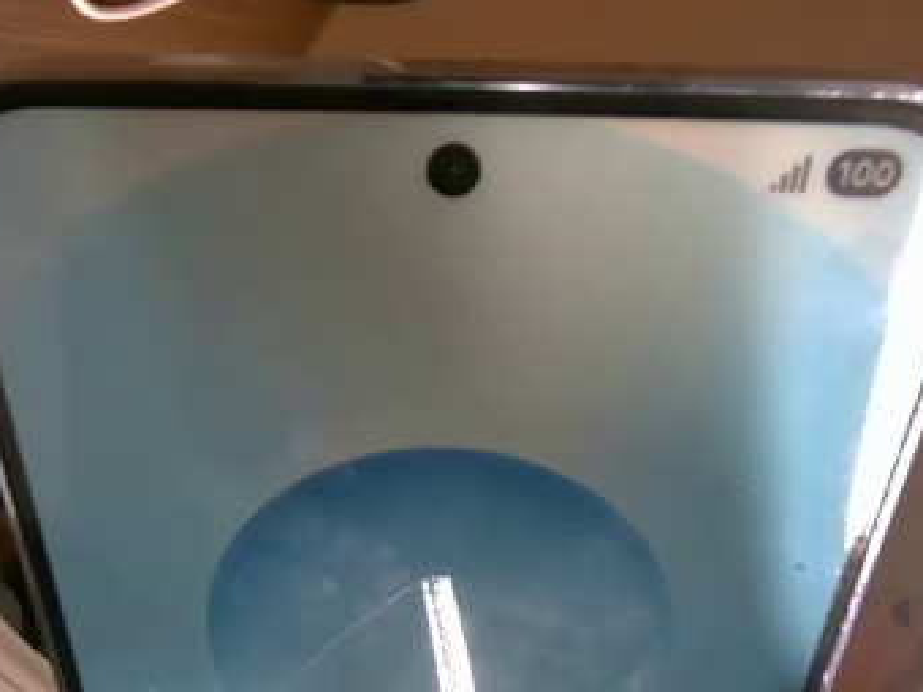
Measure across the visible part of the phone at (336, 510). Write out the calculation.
True size ≈ 7.3 cm
Endpoints: (12, 510), (886, 510)
Size in the image = 886 − 12 = 874 px
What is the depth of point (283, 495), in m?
0.072
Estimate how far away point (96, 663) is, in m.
0.081
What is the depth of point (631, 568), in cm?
7.6
